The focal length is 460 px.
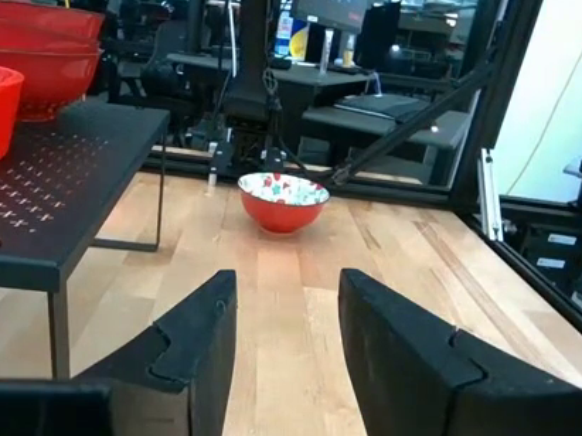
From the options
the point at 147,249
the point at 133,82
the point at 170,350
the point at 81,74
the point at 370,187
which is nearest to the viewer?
the point at 170,350

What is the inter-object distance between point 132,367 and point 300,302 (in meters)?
0.398

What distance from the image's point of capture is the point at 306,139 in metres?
1.077

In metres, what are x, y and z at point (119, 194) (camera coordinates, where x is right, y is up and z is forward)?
(-0.094, 0.013, 0.242)

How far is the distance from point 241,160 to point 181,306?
662 millimetres

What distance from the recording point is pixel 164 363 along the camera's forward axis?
0.204 ft

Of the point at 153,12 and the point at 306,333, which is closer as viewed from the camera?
the point at 306,333

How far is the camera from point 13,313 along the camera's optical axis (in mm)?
357

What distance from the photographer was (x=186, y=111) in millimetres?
1544

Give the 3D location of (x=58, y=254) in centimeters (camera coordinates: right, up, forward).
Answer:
(-8.5, -1.3, 15.9)

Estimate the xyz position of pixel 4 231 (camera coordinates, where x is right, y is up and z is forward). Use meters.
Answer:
(-0.112, -0.005, 0.168)

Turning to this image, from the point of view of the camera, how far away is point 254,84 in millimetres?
665

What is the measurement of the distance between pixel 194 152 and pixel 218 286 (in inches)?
29.16

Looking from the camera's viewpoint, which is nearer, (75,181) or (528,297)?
(75,181)

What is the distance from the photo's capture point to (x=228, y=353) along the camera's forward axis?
9.0 centimetres

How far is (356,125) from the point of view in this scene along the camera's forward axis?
3.433ft

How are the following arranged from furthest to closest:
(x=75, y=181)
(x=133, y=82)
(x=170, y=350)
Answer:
(x=133, y=82)
(x=75, y=181)
(x=170, y=350)

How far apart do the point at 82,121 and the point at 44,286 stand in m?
0.246

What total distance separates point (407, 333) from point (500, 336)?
1.451 ft

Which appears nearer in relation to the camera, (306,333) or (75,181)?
(75,181)

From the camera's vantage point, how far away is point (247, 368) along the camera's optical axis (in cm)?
35.0

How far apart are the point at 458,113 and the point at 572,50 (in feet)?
1.859

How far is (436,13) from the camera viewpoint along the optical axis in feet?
7.592
